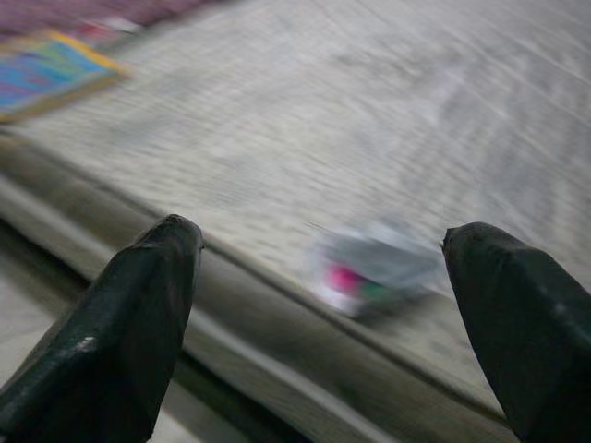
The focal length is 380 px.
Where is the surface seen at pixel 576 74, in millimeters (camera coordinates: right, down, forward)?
(444, -228, 591)

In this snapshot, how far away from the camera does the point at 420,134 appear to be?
1.513 feet

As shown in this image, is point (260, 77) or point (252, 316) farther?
point (260, 77)

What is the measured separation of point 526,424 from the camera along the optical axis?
2.75 inches

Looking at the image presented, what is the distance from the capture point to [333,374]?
27.1 cm

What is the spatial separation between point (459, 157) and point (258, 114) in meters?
0.25

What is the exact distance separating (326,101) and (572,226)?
0.32m

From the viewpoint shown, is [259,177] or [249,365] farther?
[259,177]

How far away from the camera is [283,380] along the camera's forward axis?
0.30 meters

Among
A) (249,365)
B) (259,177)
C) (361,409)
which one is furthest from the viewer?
(259,177)

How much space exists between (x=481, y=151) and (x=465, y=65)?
9.91 inches

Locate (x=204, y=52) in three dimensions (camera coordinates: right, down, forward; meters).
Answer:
(-0.155, -0.291, 0.654)

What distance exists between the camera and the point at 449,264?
0.10 metres

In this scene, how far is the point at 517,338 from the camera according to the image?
7.1cm

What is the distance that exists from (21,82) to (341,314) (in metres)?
0.55

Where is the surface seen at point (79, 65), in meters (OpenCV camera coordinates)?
(-0.326, -0.233, 0.574)

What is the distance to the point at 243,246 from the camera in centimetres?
33.2

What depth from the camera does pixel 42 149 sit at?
1.465 feet

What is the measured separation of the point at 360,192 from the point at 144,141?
10.52 inches

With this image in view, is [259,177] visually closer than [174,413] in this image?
Yes

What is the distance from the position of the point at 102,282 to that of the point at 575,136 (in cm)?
56.1

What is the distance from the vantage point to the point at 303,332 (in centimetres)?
28.1

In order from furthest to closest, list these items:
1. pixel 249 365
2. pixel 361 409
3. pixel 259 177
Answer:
pixel 259 177 → pixel 249 365 → pixel 361 409
